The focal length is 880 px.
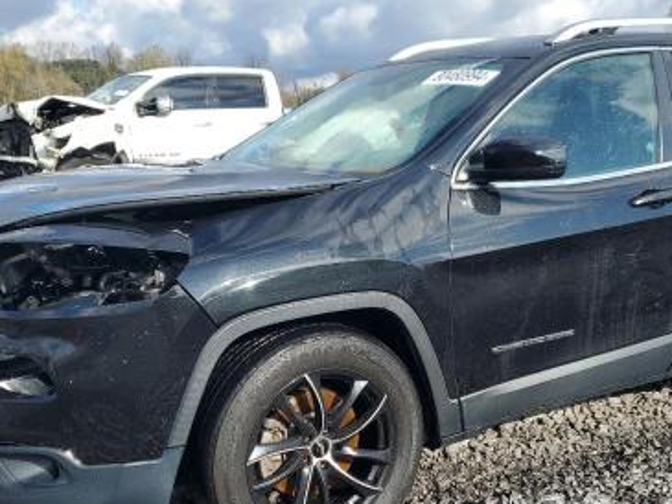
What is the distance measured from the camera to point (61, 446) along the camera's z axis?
2.76 meters

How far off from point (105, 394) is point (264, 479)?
0.63 meters

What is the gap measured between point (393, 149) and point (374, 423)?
42.6 inches

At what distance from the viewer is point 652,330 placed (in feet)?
12.2

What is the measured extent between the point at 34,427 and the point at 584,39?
2.65 m

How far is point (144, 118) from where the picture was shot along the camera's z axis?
13424mm

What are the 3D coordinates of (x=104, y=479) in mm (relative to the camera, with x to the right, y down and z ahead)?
(-730, 717, 2795)

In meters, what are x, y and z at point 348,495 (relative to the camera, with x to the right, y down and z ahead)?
(0.05, 0.90, 3.20)

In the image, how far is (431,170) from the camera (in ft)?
10.7

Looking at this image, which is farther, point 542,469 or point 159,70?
point 159,70

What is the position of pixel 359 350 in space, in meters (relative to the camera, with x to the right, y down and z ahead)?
(0.08, 0.34, 3.05)

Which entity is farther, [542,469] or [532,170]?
[542,469]

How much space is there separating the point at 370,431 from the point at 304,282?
2.13ft

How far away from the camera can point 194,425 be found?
2.92 meters

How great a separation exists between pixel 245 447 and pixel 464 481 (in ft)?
4.08

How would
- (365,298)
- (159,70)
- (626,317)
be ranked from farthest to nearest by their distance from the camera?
(159,70)
(626,317)
(365,298)

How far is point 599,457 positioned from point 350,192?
1.79 meters

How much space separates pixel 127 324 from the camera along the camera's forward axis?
2.74 metres

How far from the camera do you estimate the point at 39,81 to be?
69507mm

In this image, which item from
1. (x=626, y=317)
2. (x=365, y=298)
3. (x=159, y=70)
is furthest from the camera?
(x=159, y=70)

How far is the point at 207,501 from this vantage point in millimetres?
2932

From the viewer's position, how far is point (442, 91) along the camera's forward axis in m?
3.75

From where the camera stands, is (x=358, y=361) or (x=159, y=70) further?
(x=159, y=70)
